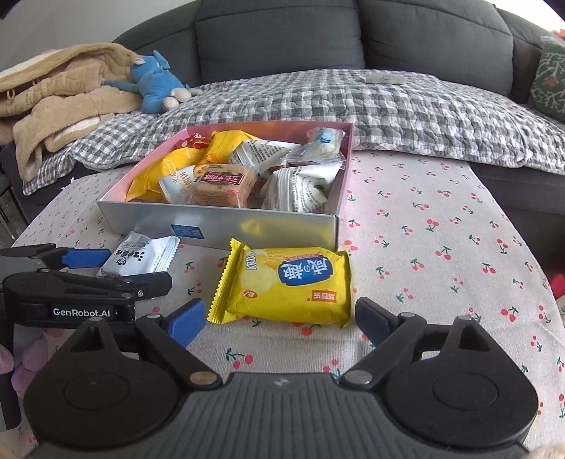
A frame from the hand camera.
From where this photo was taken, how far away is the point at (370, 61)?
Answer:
around 68.0 cm
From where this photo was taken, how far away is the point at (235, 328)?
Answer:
around 16.4 cm
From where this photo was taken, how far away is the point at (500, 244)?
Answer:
around 18.2 cm
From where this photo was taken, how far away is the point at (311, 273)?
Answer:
around 15.9 cm
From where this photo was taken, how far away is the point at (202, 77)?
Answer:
around 78.7 cm
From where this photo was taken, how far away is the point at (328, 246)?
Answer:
around 18.6 cm
